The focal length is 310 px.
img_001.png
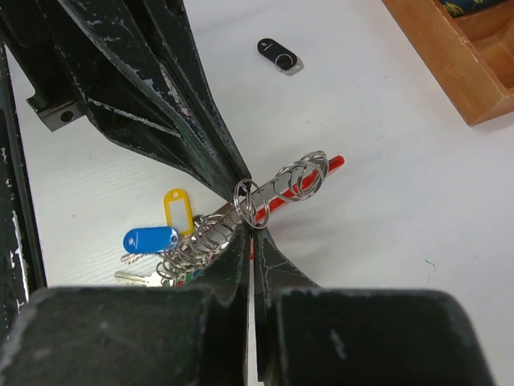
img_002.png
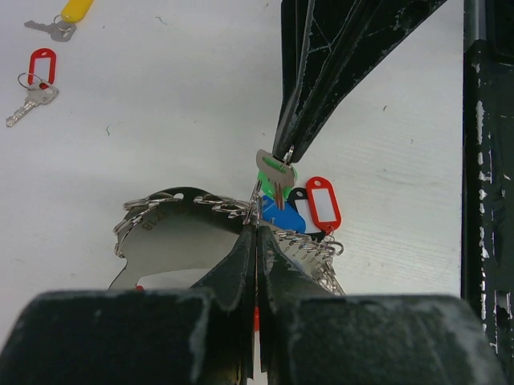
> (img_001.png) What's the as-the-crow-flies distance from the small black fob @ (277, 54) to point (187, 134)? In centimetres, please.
Around 24.1 cm.
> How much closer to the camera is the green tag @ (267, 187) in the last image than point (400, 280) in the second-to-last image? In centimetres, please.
9.5 cm.
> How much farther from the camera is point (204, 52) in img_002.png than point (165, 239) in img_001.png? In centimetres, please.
4.0 cm.
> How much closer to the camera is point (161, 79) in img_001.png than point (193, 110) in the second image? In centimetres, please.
16.4 cm.
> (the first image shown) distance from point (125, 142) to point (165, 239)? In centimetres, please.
Around 12.7 cm.
